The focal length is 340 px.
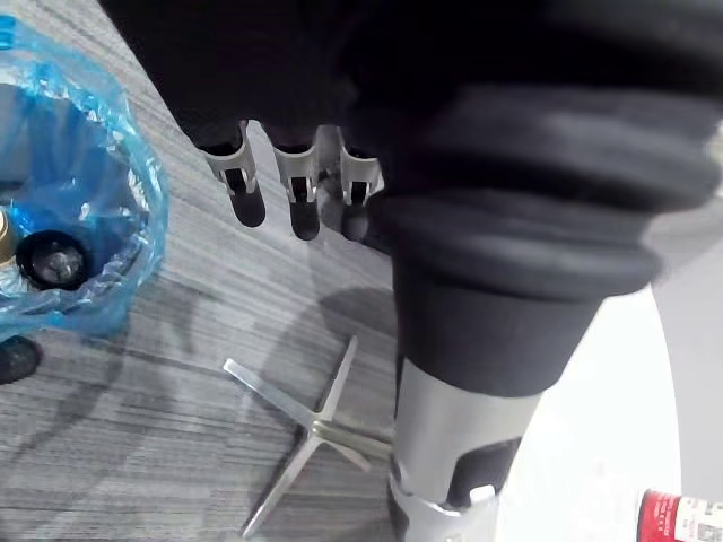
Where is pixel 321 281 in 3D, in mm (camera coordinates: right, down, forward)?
(-108, 0, 746)

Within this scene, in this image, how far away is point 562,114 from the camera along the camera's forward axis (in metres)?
0.049

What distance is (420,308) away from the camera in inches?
2.67

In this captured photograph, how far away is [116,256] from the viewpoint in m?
0.311

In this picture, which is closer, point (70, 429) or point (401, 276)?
point (401, 276)

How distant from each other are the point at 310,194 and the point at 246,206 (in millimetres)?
34

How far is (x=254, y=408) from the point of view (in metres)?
0.632

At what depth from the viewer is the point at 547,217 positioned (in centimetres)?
5.6

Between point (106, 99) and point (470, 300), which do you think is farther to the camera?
point (106, 99)

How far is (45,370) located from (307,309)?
1.341ft

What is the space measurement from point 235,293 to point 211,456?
28.4 centimetres

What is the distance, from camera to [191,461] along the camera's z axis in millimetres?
563

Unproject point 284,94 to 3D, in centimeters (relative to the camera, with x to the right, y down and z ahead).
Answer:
(-1.9, -4.2, 7.5)

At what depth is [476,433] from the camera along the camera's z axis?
73mm

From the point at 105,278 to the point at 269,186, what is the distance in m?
0.428

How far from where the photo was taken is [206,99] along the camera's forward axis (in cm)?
8.3

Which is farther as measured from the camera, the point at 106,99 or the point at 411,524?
the point at 106,99
